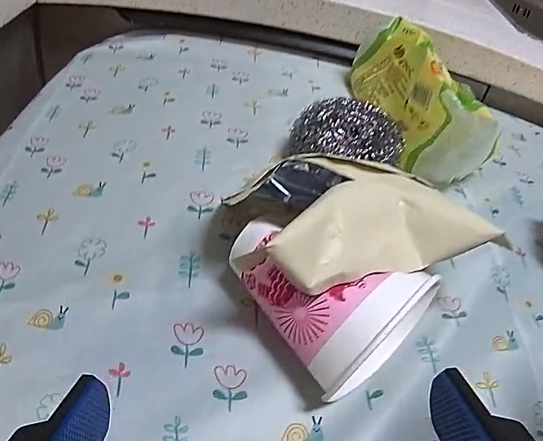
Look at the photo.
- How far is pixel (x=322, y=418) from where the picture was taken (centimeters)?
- 19.8 cm
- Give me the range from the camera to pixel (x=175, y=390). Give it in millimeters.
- 197 mm
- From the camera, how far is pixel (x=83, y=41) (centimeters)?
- 45.0 cm
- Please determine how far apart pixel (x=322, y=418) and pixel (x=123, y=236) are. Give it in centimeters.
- 14.9 cm
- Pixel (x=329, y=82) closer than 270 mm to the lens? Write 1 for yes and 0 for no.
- 0
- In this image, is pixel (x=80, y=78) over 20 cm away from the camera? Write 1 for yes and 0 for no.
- 1
